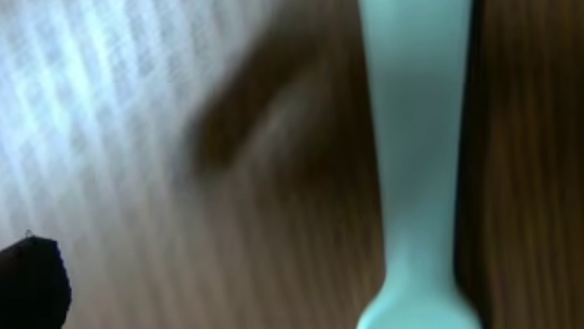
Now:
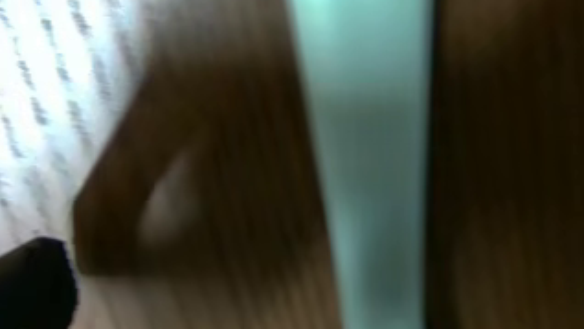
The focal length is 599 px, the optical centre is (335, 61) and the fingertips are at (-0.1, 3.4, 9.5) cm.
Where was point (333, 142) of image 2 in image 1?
[386, 104]
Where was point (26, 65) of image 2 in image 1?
[136, 23]
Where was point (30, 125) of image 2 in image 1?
[134, 74]
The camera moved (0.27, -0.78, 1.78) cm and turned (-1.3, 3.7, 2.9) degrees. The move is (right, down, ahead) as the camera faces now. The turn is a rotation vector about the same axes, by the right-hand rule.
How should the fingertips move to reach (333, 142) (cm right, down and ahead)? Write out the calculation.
In image 1: (386, 104)
Lens distortion: small
Without the rotation = (386, 104) rotated by (1.3, -3.7, -2.9) degrees = (349, 89)
Parallax in y = 89 - 142 = -53 px
Pixels from centre = 89 - 61 = 28 px
Depth = (focal length × move down - pixels from centre × move ahead) / parallax = (599 × (-0.78) - 28 × 1.78) / (-53) = (-467.22 - 49.84) / (-53) = -517.06 / (-53) = 9.8 cm
Right of the camera = (x - centre x) × depth / focal length = (333 - 335) × 9.8 / 599 = 0.0 cm
Down from the camera = (y - centre y) × depth / focal length = (142 - 61) × 9.8 / 599 = 1.3 cm
From the fingertips = (right, down, depth) - fingertips = (0.0, 1.3, 9.8) - (-0.1, 3.4, 9.5) = (0.1, -2.1, 0.3) cm
Is that point where the fingertips would close? maybe
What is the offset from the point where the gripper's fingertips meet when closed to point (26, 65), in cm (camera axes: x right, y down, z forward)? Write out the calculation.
In image 1: (136, 23)
Lens distortion: small
Without the rotation = (136, 23) rotated by (1.3, -3.7, -2.9) degrees = (90, 20)
Parallax in x = 90 - 26 = 64 px
Pixels from centre = 90 - 335 = -245 px
Depth = (focal length × move right - pixels from centre × move ahead) / parallax = (599 × 0.27 - (-245) × 1.78) / 64 = (161.73 - (-436.1)) / 64 = 597.83 / 64 = 9.3 cm
Right of the camera = (x - centre x) × depth / focal length = (26 - 335) × 9.3 / 599 = -4.8 cm
Down from the camera = (y - centre y) × depth / focal length = (65 - 61) × 9.3 / 599 = 0.1 cm
From the fingertips = (right, down, depth) - fingertips = (-4.8, 0.1, 9.3) - (-0.1, 3.4, 9.5) = (-4.7, -3.3, -0.2) cm
Is that point where the fingertips would close? no
